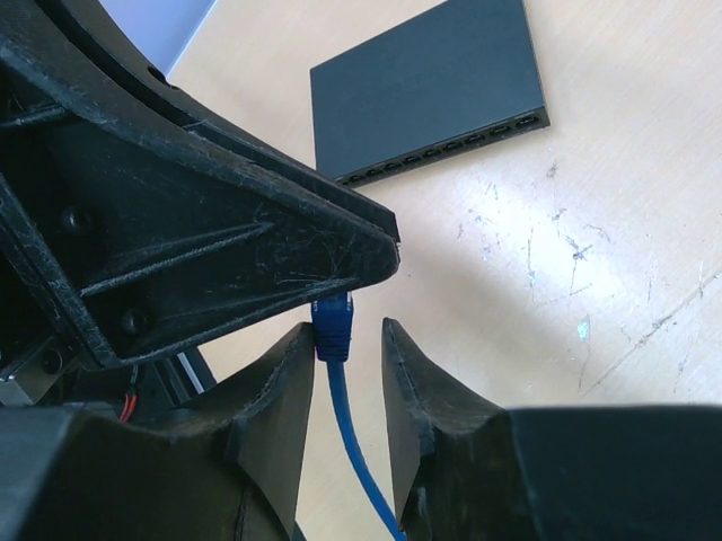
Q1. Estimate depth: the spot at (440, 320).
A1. 28.4 cm

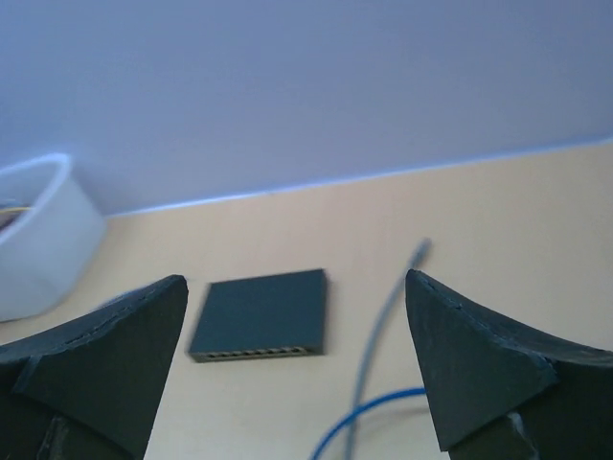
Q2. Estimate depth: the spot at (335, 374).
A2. 37.2 cm

